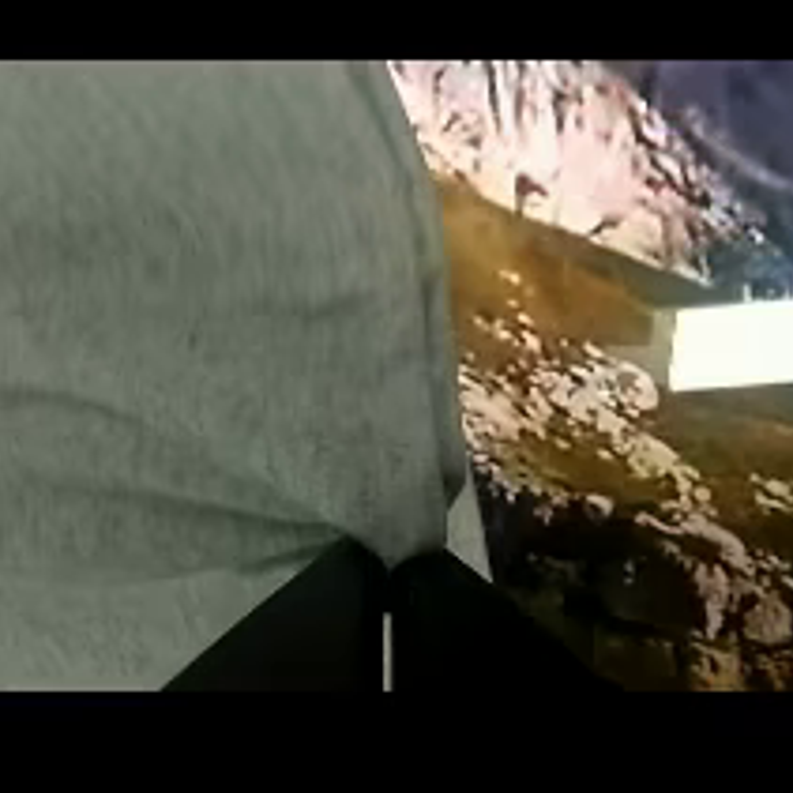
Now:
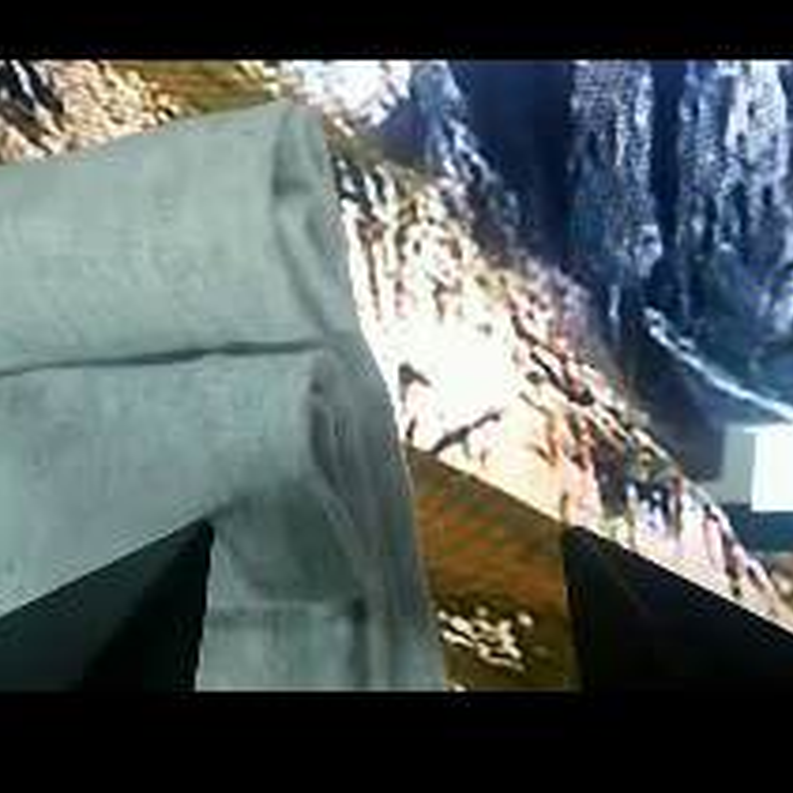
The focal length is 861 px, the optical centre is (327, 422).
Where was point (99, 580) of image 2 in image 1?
on the gripper
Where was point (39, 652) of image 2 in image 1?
on the gripper
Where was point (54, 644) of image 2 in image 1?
on the gripper
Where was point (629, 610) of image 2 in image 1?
on the gripper
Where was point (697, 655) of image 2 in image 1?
on the gripper
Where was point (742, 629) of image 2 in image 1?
on the gripper
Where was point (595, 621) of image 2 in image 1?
on the gripper
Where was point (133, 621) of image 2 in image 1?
on the gripper
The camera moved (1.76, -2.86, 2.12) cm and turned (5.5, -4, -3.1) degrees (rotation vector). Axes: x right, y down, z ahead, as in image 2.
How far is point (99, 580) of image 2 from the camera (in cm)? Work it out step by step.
Match in image 1: it moves with the camera, so can't triangulate
Depth: about 13.2 cm
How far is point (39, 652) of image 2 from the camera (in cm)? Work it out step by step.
Match in image 1: it moves with the camera, so can't triangulate
Depth: about 10.8 cm
